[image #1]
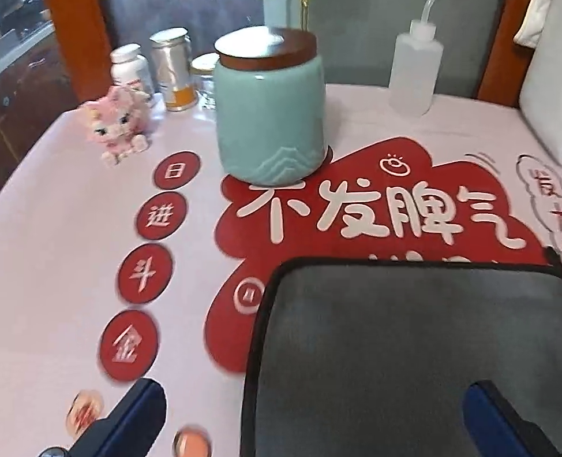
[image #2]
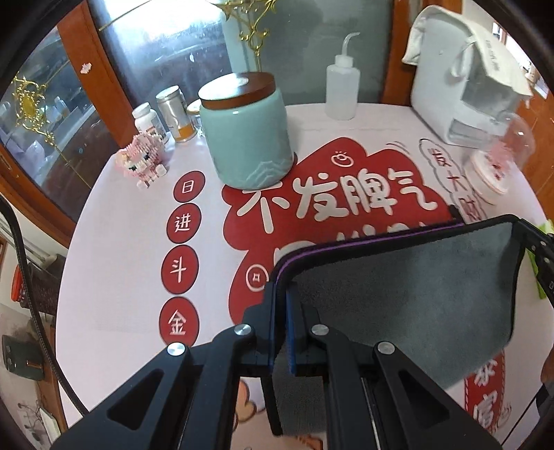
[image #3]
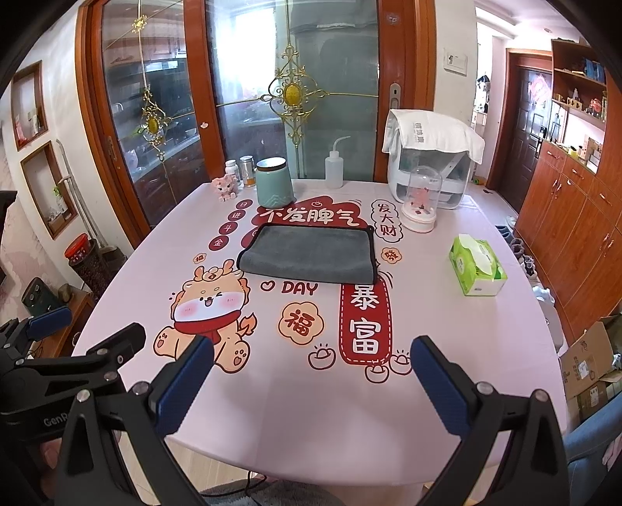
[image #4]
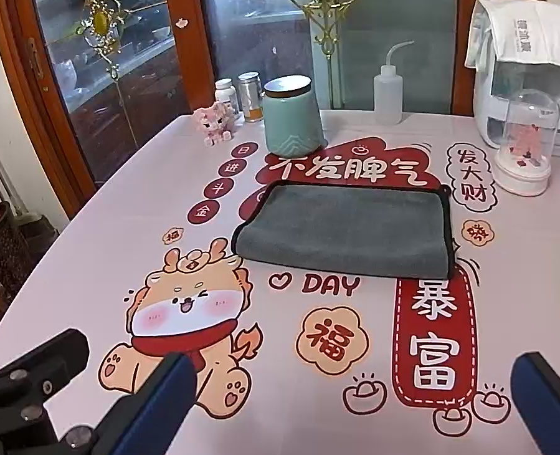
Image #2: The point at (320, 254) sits 140 millimetres from the camera.
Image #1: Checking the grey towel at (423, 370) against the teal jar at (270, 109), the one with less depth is the grey towel.
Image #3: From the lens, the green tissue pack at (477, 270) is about 407 millimetres away.
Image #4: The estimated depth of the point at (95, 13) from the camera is 935 millimetres.
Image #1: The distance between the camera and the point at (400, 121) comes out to 434 millimetres.
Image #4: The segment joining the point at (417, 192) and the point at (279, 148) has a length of 279 millimetres.
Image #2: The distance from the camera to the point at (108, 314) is 218 millimetres.
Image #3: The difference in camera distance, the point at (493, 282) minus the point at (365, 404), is 88 millimetres.
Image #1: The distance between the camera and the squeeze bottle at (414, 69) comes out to 400 millimetres.
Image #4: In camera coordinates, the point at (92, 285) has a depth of 556 millimetres.
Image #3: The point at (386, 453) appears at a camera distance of 248 millimetres.
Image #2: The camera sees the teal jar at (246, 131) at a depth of 205 millimetres.
